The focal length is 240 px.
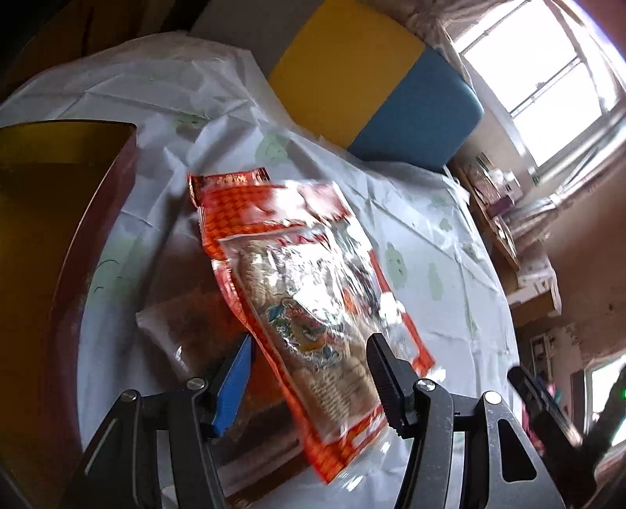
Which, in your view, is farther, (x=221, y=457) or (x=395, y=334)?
(x=395, y=334)

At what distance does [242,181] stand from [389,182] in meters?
0.641

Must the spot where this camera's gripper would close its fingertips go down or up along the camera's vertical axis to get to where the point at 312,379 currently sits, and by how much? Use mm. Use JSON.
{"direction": "down", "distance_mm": 22}

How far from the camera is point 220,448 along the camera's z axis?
0.373 feet

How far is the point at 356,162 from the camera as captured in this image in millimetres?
772

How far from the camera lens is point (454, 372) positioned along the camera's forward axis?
28.3 centimetres

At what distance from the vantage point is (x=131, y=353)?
0.378ft

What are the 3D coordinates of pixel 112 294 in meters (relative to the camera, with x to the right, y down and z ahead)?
(-0.135, 0.014, 0.123)

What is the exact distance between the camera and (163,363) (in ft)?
0.403

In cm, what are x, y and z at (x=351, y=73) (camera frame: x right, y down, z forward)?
(13.2, -64.8, 57.2)

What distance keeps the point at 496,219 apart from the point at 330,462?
119.6cm

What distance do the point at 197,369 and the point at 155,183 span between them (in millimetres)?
158

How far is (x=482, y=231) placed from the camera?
0.793 m

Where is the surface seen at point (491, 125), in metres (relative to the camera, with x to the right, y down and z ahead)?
(0.967, -0.793, 0.823)

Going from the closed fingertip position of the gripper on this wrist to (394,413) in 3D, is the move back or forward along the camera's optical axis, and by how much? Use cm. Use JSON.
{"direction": "back", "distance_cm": 5.8}

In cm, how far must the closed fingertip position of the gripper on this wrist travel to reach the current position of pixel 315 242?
6.9

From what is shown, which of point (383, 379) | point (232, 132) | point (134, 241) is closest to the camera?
point (383, 379)

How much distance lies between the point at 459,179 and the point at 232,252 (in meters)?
1.160

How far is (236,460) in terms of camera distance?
0.110 m

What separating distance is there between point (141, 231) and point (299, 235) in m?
0.123

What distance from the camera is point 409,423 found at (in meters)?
0.061

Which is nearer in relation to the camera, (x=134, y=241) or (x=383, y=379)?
(x=383, y=379)

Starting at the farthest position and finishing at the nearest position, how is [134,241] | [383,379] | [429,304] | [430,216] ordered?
[430,216] > [429,304] > [134,241] > [383,379]

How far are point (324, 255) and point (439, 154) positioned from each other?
0.904 m

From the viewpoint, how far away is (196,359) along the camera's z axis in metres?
0.122

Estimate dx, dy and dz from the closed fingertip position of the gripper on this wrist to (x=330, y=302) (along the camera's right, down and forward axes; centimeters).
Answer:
(1.2, -1.7, 1.7)

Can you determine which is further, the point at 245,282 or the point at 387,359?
the point at 245,282
